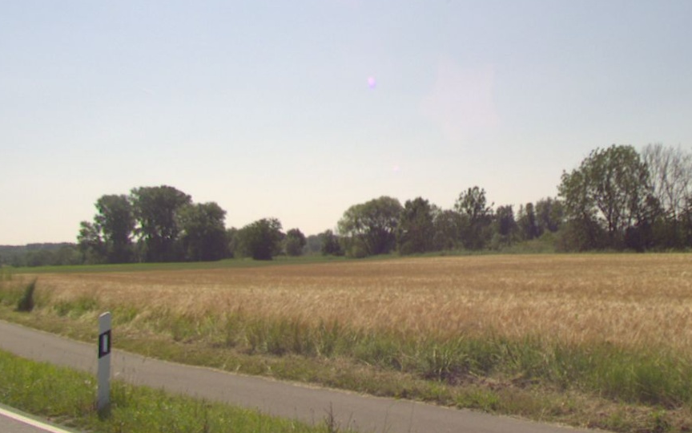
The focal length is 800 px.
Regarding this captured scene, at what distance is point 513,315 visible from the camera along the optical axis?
1409 centimetres

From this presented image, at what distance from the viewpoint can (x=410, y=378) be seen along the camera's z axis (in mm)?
11105

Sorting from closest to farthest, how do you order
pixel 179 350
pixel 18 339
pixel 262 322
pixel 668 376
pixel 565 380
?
pixel 668 376 → pixel 565 380 → pixel 262 322 → pixel 179 350 → pixel 18 339

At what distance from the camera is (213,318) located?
17.8m

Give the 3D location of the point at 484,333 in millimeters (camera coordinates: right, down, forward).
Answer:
(2025, 1664, 11447)

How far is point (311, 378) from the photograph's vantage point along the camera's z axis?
1179 centimetres

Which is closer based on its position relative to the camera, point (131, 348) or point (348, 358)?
point (348, 358)

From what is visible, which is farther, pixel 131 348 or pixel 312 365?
pixel 131 348

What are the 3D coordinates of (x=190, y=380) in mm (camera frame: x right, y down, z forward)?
(-2397, 2480, 12570)

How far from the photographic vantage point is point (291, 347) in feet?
45.3

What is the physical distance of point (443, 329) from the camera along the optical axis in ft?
43.0

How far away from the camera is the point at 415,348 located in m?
12.6

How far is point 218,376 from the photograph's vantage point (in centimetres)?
1312

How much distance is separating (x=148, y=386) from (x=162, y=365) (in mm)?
2851

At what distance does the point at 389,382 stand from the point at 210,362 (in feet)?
14.3

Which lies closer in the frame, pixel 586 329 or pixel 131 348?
pixel 586 329

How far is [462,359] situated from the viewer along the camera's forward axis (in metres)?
10.8

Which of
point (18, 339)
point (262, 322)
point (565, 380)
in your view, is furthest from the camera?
point (18, 339)

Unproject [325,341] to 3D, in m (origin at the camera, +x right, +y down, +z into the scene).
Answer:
(-0.34, 2.13, 14.05)

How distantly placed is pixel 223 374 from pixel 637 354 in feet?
22.2

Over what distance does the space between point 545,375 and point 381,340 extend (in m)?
3.11

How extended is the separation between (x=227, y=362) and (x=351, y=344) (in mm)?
2221

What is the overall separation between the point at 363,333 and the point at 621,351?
15.7 ft
